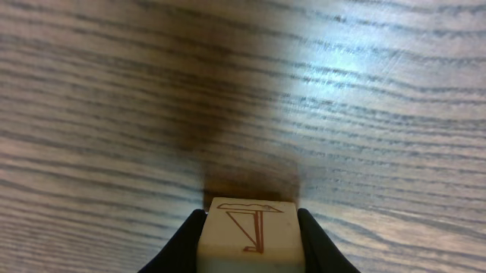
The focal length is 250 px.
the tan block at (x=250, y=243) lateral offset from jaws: right: 0.3 centimetres
